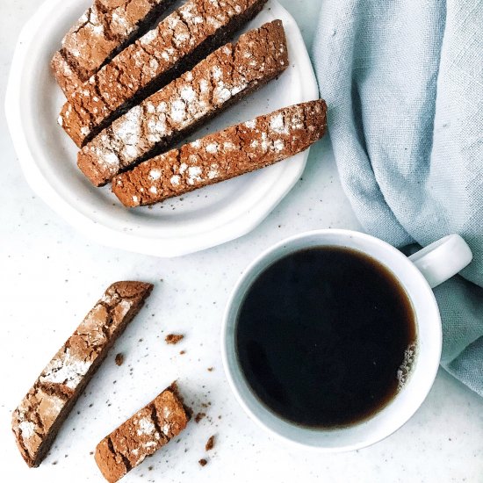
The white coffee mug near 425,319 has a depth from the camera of 399 mm.
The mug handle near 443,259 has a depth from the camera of 388 mm.
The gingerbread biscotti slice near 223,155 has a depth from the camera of 422 mm.
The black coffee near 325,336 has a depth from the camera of 408 mm.
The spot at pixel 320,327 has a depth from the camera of 409 mm.
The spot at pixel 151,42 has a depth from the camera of 428 mm.
